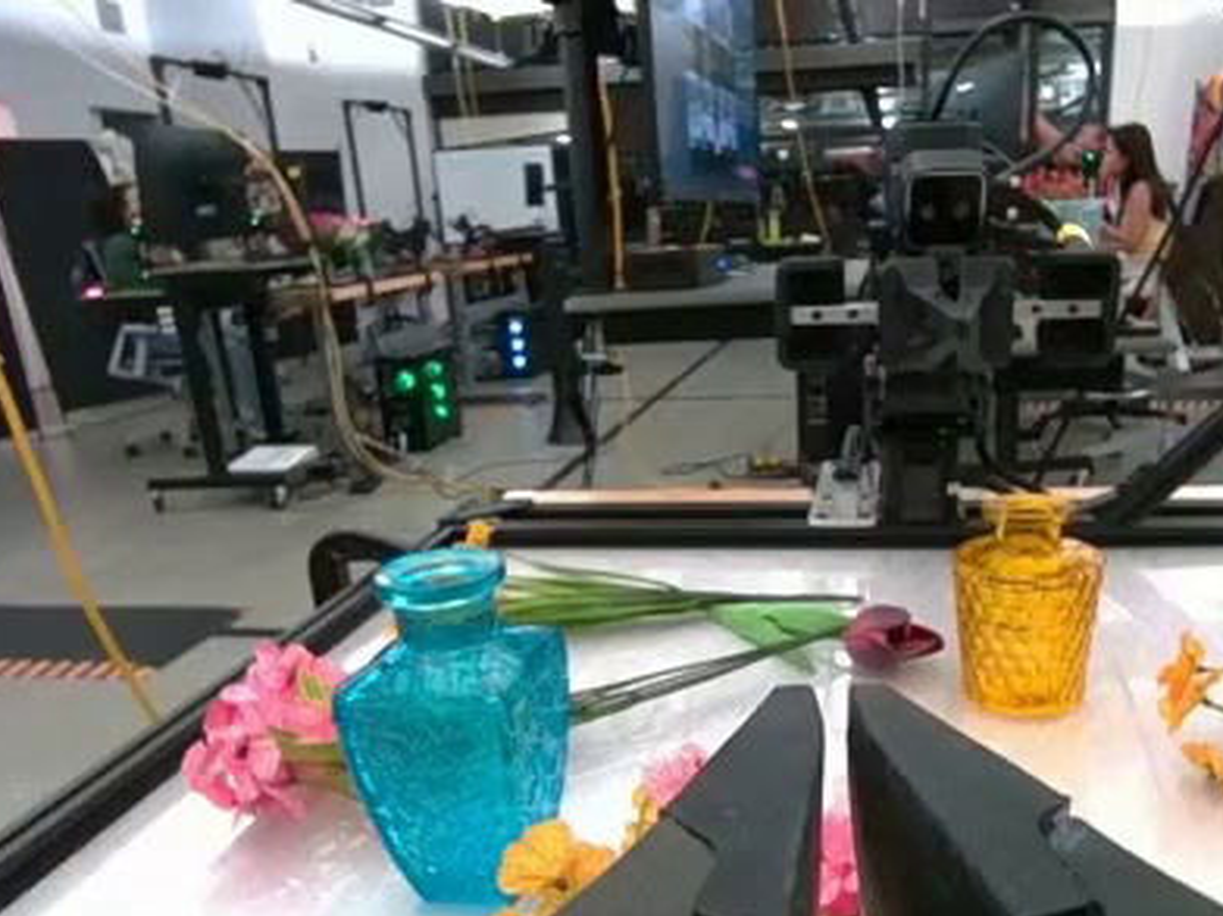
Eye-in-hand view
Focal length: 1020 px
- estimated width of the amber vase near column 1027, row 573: 65 millimetres.
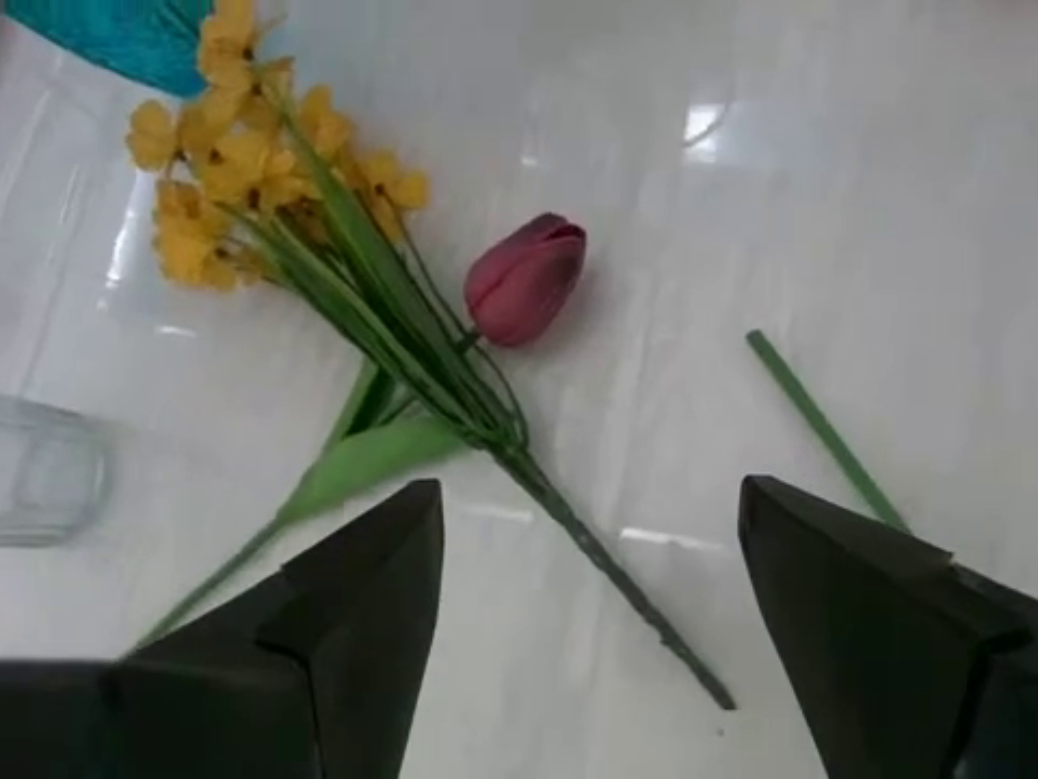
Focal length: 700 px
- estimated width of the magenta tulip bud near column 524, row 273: 29 millimetres.
